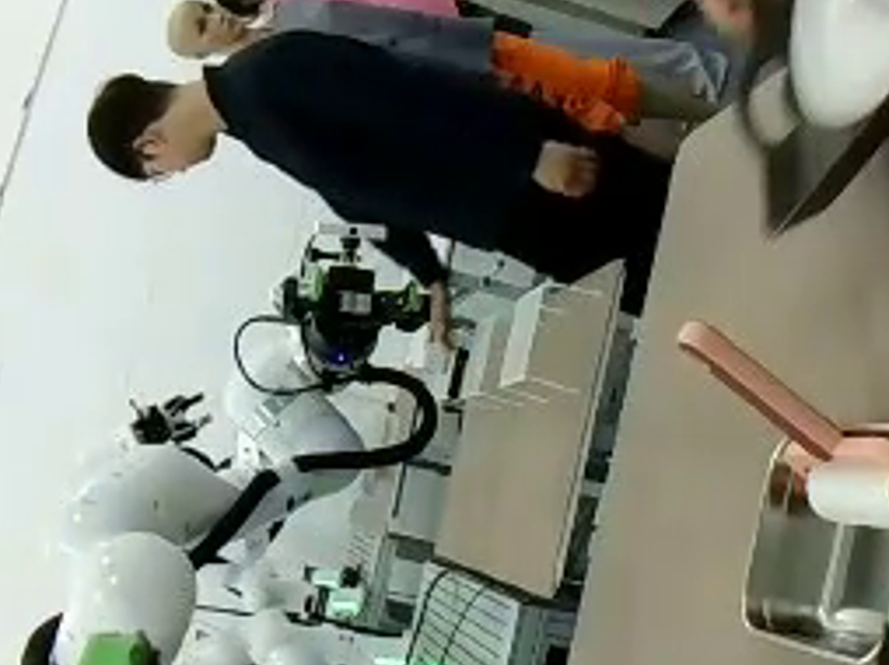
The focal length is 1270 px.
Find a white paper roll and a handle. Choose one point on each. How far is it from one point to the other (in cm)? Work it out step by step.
White paper roll: pixel (852, 495), depth ~ 69.7 cm
Handle: pixel (733, 365), depth ~ 67.1 cm
Difference across the image ~ 10.4 cm
Depth difference = 69.7 - 67.1 = 2.6 cm
Total distance = sqrt(difference across the image**2 + depth difference**2) = sqrt(10.4**2 + 2.6**2) = 10.7 cm
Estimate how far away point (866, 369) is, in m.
0.810
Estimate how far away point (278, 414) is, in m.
1.354
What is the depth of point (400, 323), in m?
1.361
